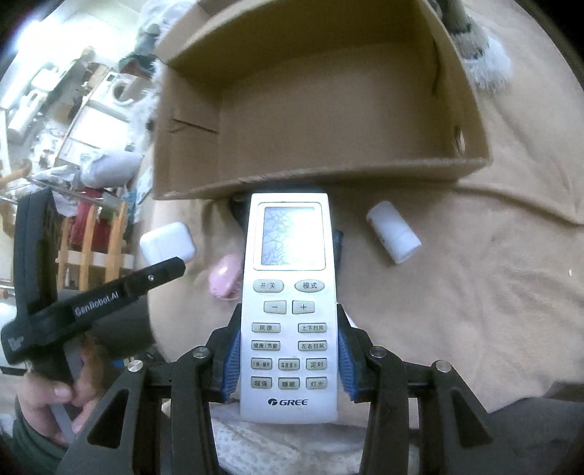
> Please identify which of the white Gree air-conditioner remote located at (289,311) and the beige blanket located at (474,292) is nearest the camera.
the white Gree air-conditioner remote
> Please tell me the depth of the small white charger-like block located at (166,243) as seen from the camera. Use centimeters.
16.2 centimeters
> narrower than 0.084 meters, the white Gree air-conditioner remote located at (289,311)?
yes
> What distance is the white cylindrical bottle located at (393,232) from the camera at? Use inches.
6.0 inches
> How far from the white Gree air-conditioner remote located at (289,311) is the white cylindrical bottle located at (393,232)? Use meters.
0.100 meters
